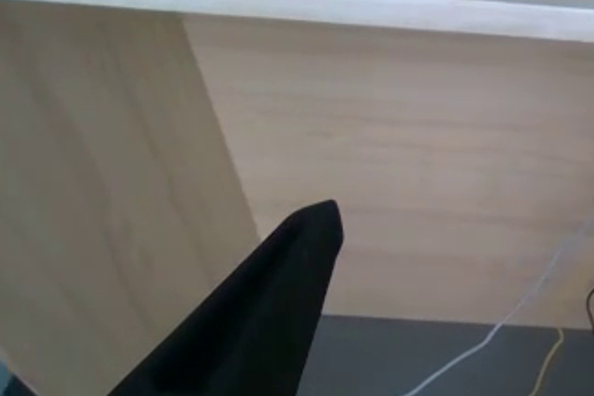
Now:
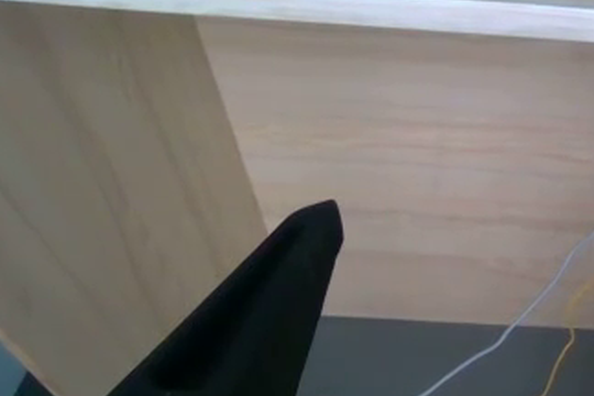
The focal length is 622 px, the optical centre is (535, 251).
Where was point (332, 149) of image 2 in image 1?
[320, 147]
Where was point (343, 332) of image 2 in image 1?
[334, 331]
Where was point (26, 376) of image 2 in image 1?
[12, 379]
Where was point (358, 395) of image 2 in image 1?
[347, 393]
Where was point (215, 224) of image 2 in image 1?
[202, 222]
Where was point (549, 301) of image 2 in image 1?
[539, 300]
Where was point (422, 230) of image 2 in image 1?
[411, 228]
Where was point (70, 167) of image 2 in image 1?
[50, 164]
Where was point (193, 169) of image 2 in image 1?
[179, 167]
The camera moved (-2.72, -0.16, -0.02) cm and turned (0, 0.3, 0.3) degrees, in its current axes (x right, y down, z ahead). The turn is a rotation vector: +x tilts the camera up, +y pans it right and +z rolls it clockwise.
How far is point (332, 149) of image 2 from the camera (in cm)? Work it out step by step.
Match in image 1: (320, 147)
Lens distortion: small
Corrected for the turn = (320, 147) rotated by (0, -0.3, -0.3) degrees = (316, 148)
Shift in x = 316 - 332 = -16 px
Pixels from centre = 316 - 535 = -219 px
Depth = (focal length × move right - pixels from centre × move ahead) / shift = (622 × (-2.72) - (-219) × (-0.02)) / (-16) = (-1691.84 - 4.38) / (-16) = -1696.22 / (-16) = 106.0 cm
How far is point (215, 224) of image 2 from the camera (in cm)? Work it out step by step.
Match in image 1: (202, 222)
Lens distortion: small
Corrected for the turn = (202, 222) rotated by (0, -0.3, -0.3) degrees = (198, 224)
Shift in x = 198 - 215 = -17 px
Pixels from centre = 198 - 535 = -337 px
Depth = (focal length × move right - pixels from centre × move ahead) / shift = (622 × (-2.72) - (-337) × (-0.02)) / (-17) = (-1691.84 - 6.74) / (-17) = -1698.58 / (-17) = 99.9 cm
